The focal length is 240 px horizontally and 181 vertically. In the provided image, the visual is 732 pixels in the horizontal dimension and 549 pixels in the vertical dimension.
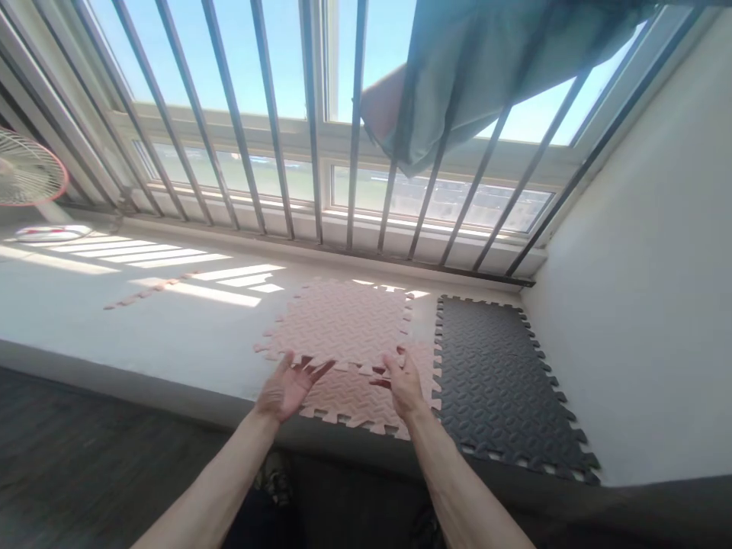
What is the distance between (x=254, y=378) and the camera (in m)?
0.55

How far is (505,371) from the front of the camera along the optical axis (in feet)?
1.88

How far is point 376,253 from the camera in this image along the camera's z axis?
92.8 centimetres

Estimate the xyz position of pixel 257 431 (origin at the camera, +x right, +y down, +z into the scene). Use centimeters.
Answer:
(-15.7, 30.3, 35.4)

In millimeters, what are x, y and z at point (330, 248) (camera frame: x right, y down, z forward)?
(-143, -143, 1001)

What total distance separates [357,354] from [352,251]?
59.2 centimetres

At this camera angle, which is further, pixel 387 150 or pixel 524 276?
pixel 524 276

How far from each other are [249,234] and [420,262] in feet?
2.40

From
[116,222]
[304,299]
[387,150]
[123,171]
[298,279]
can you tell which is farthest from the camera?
[116,222]

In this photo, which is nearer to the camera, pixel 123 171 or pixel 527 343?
pixel 527 343

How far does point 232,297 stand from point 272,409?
1.805 feet

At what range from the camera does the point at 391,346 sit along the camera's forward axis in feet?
1.59

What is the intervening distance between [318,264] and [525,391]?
0.87 metres

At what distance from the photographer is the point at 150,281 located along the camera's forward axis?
0.89 meters

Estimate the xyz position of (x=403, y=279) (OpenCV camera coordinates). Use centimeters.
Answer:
(16.2, 2.5, 98.1)

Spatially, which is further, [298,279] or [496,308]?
[298,279]

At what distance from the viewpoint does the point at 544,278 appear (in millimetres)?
766

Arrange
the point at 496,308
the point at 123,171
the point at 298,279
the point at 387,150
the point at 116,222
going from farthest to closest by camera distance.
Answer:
the point at 116,222 → the point at 123,171 → the point at 298,279 → the point at 496,308 → the point at 387,150

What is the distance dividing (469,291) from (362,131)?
78.8 centimetres

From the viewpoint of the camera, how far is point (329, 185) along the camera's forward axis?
0.94 metres

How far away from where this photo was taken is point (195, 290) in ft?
2.76

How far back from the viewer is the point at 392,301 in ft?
1.98

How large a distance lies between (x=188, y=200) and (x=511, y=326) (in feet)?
4.50
